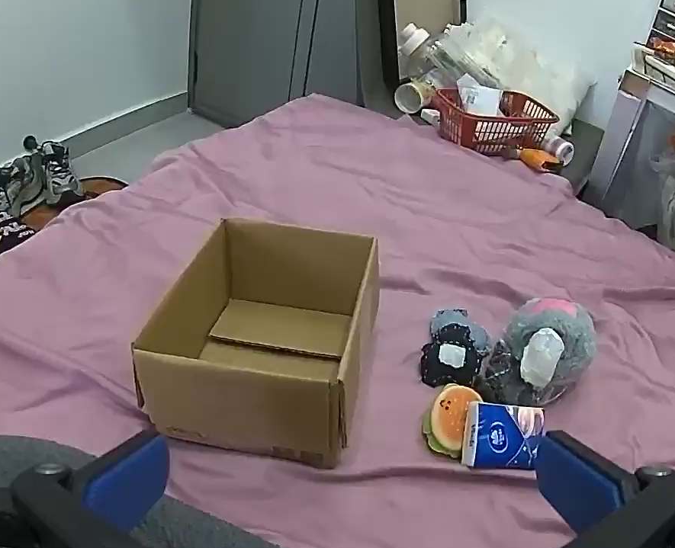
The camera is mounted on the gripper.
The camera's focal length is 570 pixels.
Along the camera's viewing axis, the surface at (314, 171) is 78.1 cm out.
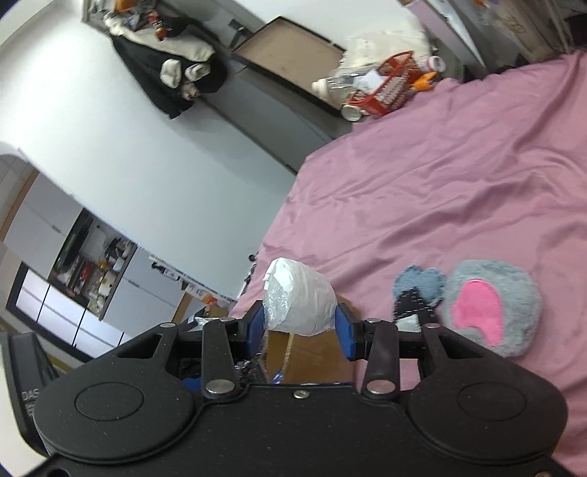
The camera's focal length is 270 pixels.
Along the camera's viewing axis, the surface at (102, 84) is 107.5 cm out.
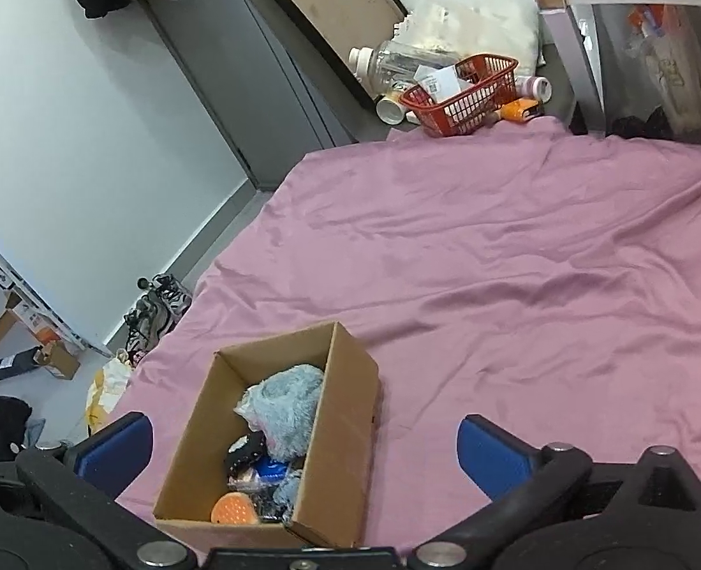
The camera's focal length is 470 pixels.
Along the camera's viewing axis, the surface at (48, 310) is 151.1 cm out.
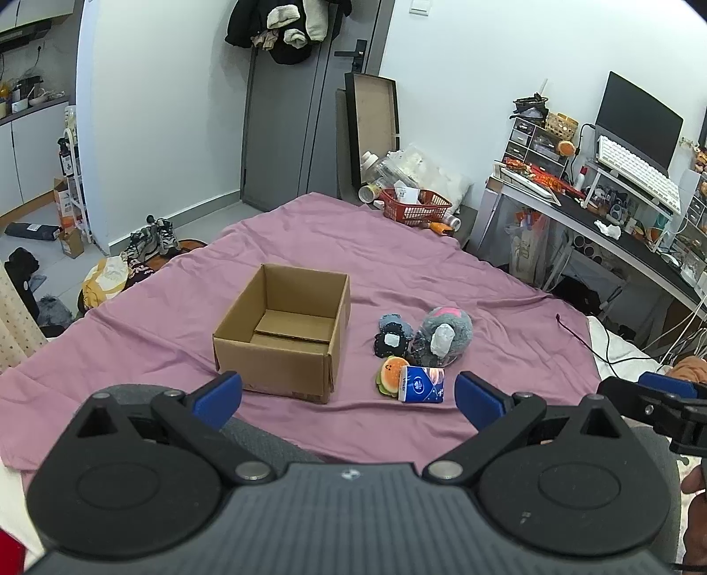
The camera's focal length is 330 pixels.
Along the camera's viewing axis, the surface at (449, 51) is 97.4 cm out.
